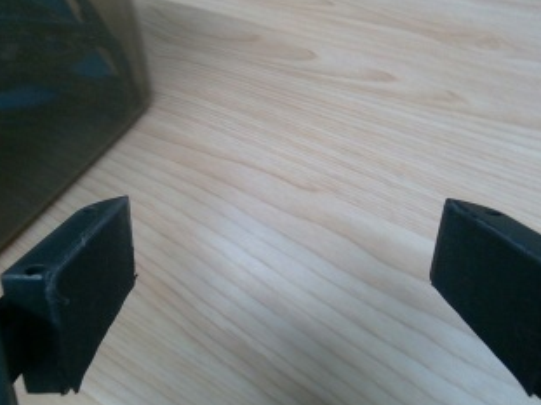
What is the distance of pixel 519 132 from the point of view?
7.61 inches

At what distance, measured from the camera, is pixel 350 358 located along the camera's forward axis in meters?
0.132

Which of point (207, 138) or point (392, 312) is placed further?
point (207, 138)

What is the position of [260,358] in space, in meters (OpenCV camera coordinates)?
(-0.004, 0.055, 0.132)

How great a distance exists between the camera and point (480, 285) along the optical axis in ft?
0.279

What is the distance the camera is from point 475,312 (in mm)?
87

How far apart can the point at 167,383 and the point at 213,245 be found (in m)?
0.055

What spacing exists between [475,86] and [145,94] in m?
0.183

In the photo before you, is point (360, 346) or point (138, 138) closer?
point (360, 346)

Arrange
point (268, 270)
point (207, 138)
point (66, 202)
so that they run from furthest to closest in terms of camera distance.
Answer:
point (207, 138) → point (66, 202) → point (268, 270)

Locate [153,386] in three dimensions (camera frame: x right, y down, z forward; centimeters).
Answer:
(-4.0, 6.3, 12.6)

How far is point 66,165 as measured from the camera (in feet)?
0.562

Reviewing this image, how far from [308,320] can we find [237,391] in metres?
0.035

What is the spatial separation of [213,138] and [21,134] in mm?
87

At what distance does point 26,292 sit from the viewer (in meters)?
0.061

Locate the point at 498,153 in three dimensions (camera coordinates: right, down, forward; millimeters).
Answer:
(107, -23, 186)

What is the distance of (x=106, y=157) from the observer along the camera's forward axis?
189 millimetres

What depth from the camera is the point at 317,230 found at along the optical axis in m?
0.162

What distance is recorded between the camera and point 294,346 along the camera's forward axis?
0.134m

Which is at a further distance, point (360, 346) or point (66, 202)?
point (66, 202)

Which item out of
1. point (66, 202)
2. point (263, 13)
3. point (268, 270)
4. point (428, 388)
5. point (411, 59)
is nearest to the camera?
point (428, 388)

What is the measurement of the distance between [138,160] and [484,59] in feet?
0.675

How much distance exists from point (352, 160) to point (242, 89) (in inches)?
3.11
